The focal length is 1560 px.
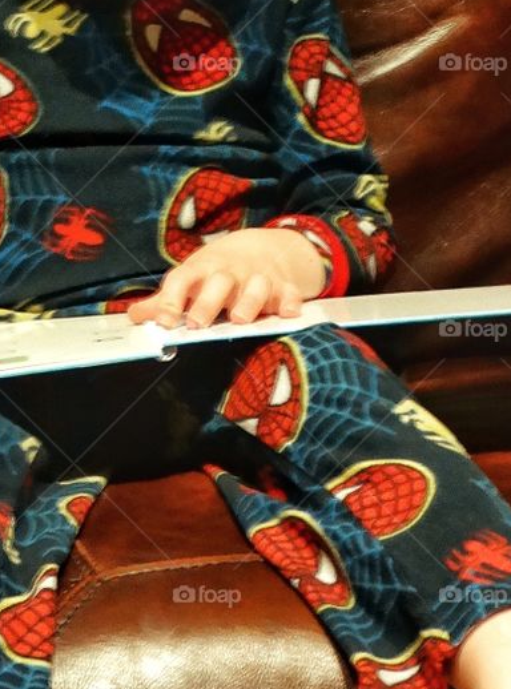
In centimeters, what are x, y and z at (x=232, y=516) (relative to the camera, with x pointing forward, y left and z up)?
(111, 2, -12)

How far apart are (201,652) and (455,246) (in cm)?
64

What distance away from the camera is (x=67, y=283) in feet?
4.02

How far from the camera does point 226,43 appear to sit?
129 centimetres

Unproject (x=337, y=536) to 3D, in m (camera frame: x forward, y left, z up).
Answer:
(1.02, -0.05, -0.12)

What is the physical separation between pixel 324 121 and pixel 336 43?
8 centimetres

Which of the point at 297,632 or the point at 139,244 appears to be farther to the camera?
the point at 139,244

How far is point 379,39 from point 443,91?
8 centimetres

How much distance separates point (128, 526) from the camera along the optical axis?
1.09 meters

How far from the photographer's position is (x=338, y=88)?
131 cm

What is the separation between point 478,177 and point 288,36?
28 centimetres

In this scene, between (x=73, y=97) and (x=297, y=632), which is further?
(x=73, y=97)

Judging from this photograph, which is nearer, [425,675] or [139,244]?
[425,675]

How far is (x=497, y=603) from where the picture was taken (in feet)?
3.06

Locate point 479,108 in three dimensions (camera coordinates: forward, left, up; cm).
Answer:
(147, -21, 22)

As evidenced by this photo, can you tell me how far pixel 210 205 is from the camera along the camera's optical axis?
1.28 metres

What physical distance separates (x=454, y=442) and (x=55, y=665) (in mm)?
302

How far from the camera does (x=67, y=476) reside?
1.17 metres

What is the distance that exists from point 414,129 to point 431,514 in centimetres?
56

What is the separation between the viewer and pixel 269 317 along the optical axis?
1.15 metres

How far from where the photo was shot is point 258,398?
1123 mm
